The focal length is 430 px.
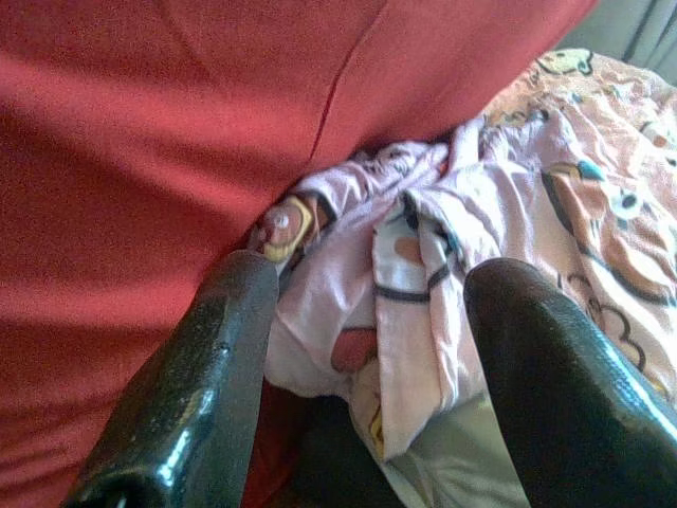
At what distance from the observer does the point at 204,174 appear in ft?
0.65

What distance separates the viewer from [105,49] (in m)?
0.12

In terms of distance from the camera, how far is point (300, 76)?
21.0cm

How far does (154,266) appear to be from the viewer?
22.8cm

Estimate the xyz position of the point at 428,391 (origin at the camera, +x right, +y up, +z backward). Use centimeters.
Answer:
(7.0, -11.0, -33.9)

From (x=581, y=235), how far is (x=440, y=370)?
0.22m

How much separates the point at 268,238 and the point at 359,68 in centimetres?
14.4

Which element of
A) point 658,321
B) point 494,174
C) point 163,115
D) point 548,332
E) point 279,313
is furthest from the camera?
point 494,174

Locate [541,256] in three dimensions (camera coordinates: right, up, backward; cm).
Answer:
(20.2, -0.3, -42.9)

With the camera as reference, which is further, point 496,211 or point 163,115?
point 496,211

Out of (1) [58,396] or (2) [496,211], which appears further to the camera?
(2) [496,211]

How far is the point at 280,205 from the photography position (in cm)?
34.7

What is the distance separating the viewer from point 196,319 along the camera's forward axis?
71 mm

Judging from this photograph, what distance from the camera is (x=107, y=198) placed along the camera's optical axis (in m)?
0.16

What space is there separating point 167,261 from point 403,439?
227mm

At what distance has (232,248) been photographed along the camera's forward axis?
1.031 ft

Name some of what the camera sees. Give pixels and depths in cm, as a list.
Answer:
- red pillow (160, 159): 16.5 cm

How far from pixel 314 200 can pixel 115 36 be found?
25.3 centimetres
